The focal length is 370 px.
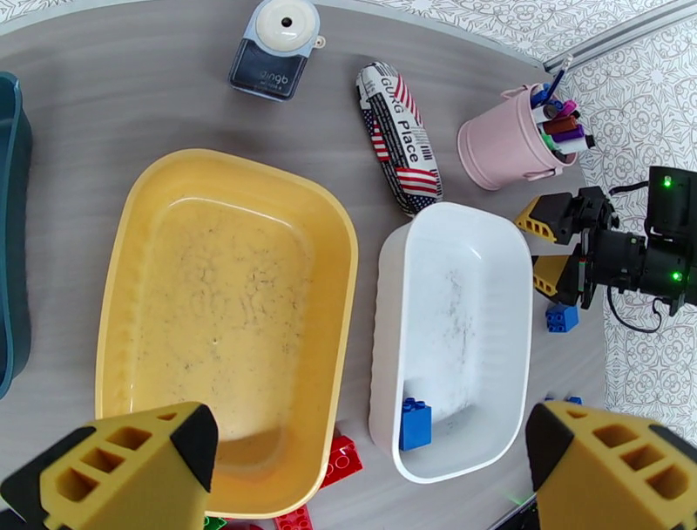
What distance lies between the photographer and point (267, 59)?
249 mm

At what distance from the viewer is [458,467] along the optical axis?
0.289 metres

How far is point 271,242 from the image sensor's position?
11.49 inches

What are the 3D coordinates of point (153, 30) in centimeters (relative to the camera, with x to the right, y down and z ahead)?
(-19.9, -21.7, 25.3)

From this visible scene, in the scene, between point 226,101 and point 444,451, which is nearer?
point 226,101

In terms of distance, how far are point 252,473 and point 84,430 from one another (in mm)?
238

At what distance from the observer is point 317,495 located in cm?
28.3

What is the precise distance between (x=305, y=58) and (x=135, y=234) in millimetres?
186

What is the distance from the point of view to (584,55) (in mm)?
522

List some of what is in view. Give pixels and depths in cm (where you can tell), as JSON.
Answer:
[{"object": "dark teal tray", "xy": [9, 235]}, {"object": "white tray", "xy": [514, 261], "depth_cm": 36.0}, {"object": "flag-printed pouch", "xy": [401, 139], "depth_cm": 32.7}, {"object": "bare yellow tray", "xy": [335, 227], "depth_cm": 26.5}]

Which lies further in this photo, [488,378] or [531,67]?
[531,67]

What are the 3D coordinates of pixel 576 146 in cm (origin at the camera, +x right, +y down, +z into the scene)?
(22.5, -11.5, 31.8)

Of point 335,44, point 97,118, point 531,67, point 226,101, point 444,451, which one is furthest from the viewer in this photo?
point 531,67

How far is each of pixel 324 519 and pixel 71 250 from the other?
0.328 metres

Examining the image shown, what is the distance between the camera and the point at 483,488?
0.381 meters

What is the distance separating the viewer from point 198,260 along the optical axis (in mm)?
262

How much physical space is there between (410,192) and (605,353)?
1.767 feet

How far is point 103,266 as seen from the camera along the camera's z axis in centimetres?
22.7
